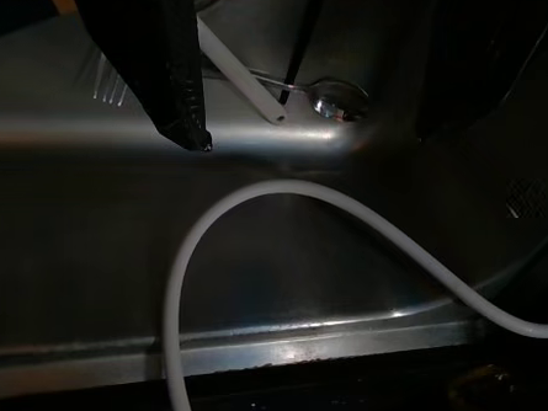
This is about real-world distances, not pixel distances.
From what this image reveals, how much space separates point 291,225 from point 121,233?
0.136 meters

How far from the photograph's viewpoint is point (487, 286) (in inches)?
14.77

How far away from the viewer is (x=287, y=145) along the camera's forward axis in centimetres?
44.7

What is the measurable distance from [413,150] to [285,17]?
16.0 centimetres

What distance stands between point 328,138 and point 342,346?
192mm

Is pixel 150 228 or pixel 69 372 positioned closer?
pixel 69 372

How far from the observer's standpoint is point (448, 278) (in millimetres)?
362

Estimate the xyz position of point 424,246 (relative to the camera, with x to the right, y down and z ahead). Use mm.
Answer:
(119, 33, 388)

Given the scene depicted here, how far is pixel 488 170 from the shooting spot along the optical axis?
0.379m

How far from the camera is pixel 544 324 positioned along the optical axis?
14.55 inches

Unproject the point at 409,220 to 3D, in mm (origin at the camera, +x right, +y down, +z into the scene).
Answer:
(111, 13, 401)

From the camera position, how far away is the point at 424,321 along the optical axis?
0.380 meters

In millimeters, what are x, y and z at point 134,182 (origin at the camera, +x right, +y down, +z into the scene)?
(-113, -18, 394)

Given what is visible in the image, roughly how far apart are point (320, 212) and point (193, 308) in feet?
0.465

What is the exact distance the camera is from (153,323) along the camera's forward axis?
0.326 meters

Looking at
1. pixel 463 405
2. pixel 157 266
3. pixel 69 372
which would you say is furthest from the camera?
pixel 463 405

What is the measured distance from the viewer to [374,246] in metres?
0.408

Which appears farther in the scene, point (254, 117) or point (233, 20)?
point (254, 117)

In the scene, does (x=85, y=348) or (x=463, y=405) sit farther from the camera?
(x=463, y=405)

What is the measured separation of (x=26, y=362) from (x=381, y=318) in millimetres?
243

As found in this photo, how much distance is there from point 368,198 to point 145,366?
0.223m

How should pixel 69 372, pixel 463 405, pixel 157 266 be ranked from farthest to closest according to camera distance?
pixel 463 405 > pixel 157 266 > pixel 69 372

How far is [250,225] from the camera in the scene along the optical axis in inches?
15.69
